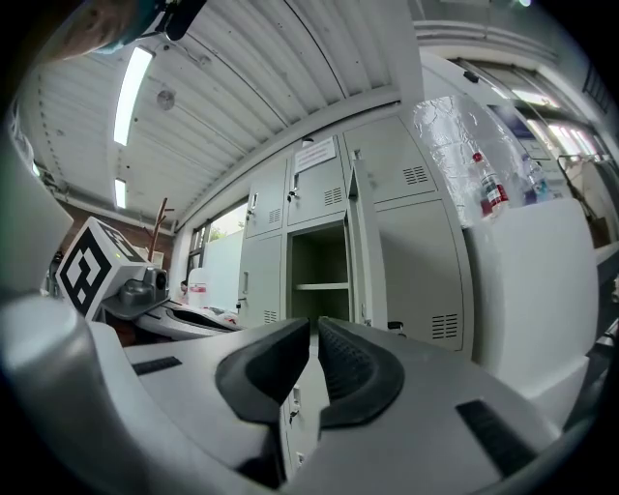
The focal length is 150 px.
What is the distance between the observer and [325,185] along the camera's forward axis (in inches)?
21.87

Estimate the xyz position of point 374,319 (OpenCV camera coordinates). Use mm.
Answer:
(79, 92, 162)

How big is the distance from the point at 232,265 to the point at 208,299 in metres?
0.82

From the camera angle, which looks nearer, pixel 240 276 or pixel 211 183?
pixel 240 276

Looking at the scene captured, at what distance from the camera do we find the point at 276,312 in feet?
1.74

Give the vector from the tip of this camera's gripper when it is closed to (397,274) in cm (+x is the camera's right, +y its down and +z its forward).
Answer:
(24.3, 2.3, 25.3)

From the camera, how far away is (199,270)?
4.731 feet

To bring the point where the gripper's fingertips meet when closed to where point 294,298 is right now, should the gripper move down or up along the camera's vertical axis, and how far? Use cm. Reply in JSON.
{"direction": "down", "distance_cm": 15.8}

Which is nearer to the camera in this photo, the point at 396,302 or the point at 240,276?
the point at 396,302

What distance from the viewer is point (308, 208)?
57.2 centimetres

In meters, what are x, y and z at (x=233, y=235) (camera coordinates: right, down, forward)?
(-1.322, -0.183, 2.323)

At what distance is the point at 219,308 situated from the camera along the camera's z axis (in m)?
2.08

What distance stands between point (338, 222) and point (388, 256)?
202mm

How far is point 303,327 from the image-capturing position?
9.1 cm

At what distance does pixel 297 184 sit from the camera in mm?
639

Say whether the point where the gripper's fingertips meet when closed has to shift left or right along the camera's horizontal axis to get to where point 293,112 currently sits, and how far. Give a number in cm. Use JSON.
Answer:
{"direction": "left", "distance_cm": 19.0}

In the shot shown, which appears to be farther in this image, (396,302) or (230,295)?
(230,295)

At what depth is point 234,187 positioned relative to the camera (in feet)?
6.73

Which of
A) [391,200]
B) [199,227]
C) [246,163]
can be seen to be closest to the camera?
[391,200]

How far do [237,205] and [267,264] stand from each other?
7.733 feet

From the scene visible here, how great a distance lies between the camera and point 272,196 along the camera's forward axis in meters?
0.71

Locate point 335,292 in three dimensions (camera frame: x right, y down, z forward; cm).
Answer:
(14.1, 27.1, 82.3)

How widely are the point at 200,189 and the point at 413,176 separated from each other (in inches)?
131.64

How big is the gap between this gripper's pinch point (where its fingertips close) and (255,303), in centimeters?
58.2

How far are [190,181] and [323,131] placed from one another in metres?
2.49

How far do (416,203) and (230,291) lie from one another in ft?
7.94

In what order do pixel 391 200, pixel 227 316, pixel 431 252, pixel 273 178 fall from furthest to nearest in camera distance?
pixel 227 316, pixel 273 178, pixel 391 200, pixel 431 252
